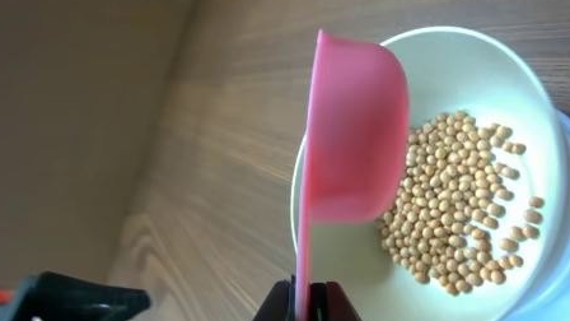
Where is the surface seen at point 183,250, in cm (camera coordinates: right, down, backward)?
(-15.4, 13.8, -65.1)

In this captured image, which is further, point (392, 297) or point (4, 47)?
point (4, 47)

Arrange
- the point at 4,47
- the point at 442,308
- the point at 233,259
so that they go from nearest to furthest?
1. the point at 442,308
2. the point at 233,259
3. the point at 4,47

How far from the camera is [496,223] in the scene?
0.732 ft

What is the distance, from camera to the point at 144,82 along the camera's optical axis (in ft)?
2.927

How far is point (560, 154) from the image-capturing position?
0.486 ft

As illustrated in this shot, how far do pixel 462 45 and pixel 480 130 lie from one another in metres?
0.061

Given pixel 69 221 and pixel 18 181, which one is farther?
pixel 69 221

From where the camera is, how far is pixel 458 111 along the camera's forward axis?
0.254 metres

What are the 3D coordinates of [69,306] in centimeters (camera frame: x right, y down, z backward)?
(-15.1, 10.2, -30.0)

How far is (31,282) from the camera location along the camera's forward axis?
299 mm

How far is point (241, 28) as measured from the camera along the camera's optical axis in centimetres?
66.6

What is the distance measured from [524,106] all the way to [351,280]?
0.143 meters

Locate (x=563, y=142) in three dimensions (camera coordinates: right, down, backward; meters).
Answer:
(0.105, -0.007, -0.149)

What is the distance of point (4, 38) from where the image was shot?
76.4 centimetres

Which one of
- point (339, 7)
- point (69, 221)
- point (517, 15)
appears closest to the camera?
point (517, 15)

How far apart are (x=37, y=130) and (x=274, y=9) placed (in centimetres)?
54.0

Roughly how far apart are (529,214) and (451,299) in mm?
65

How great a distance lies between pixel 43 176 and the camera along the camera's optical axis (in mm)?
846

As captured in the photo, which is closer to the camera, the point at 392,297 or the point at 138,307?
the point at 392,297

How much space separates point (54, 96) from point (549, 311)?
870 millimetres

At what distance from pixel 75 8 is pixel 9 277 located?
55.0 cm

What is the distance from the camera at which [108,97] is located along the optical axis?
865mm
